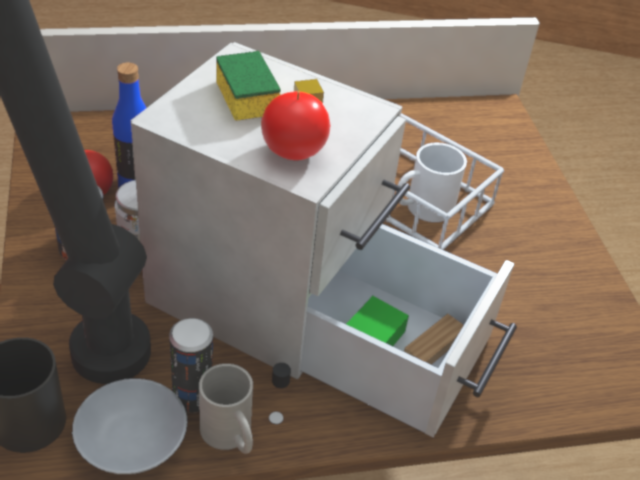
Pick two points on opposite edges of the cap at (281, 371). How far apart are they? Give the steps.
True size ≈ 3.3 cm
Edges: (281, 362), (281, 387)
Size in pixels = 387 - 362 = 25 px
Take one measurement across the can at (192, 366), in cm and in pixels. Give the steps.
True size ≈ 5.1 cm
Edges: (171, 366), (212, 366)
Size in pixels = 212 - 171 = 41 px
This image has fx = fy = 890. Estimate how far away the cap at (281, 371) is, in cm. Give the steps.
Distance = focal length × true size / size in pixels = 890 × 3.3 / 25 = 117.5 cm
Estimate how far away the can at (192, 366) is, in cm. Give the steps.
Distance = focal length × true size / size in pixels = 890 × 5.1 / 41 = 110.7 cm
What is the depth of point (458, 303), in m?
1.284
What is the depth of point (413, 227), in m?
1.438
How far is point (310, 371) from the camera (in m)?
1.221
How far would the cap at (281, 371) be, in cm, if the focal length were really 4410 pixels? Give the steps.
Distance = focal length × true size / size in pixels = 4410 × 3.3 / 25 = 582.1 cm
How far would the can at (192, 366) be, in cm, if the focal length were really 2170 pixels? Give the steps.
Distance = focal length × true size / size in pixels = 2170 × 5.1 / 41 = 269.9 cm
